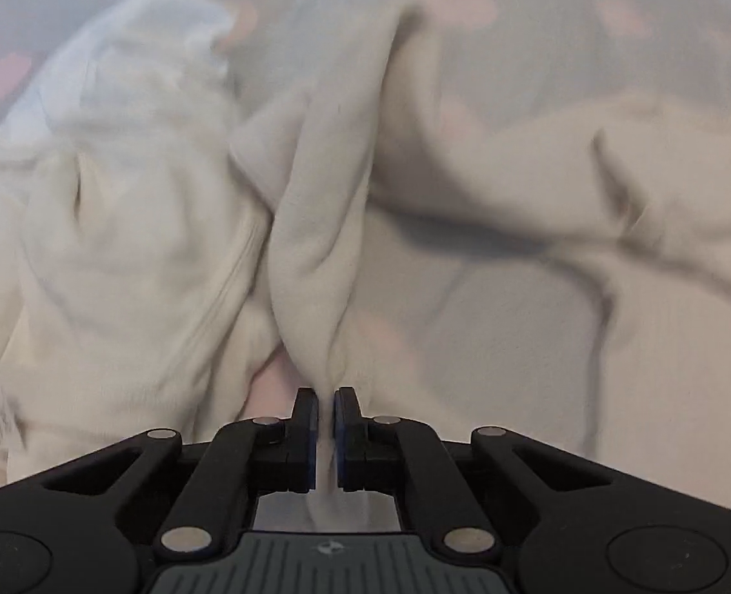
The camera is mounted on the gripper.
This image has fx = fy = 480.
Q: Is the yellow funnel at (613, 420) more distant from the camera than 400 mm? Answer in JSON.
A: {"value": null}
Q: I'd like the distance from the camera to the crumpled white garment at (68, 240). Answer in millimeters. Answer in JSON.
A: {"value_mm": 165}
